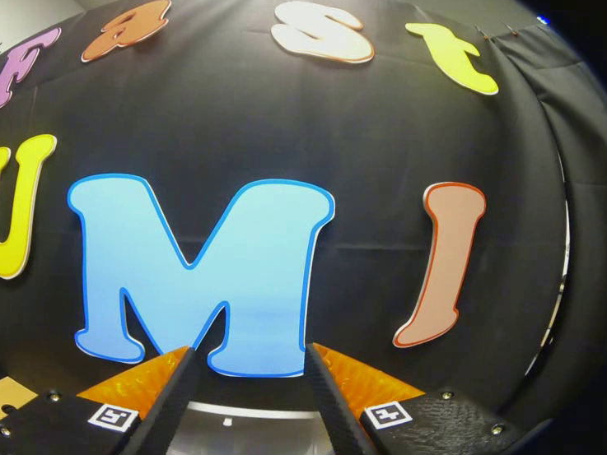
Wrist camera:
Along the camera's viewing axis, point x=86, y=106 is 26 cm out.
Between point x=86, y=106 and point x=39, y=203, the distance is 19 cm.
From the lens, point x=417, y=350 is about 36 cm away.
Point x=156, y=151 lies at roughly 28 cm from the camera.
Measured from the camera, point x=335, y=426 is 7 cm away.
